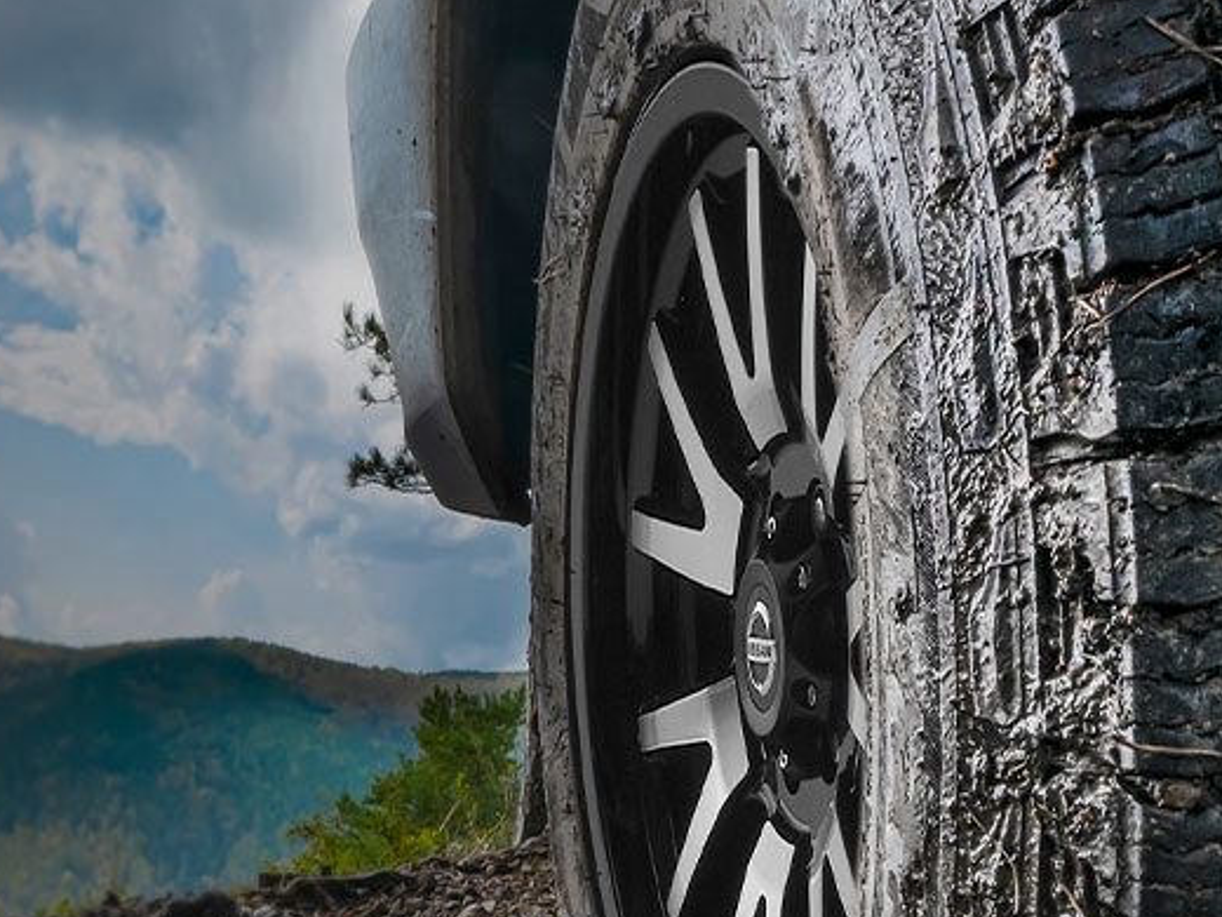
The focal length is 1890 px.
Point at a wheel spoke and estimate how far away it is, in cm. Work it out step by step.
Location: (732, 335)
Endpoints: (746, 151), (762, 445)
Apparent span = √((762 - 746)² + (445 - 151)²) = 294 px
Actual span ≈ 14.1 cm
Distance = focal length · actual span / apparent span = 1890 · 14.1 / 294 = 90.6 cm
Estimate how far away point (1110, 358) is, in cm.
53.7
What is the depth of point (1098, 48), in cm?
55.2
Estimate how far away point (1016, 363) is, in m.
0.558
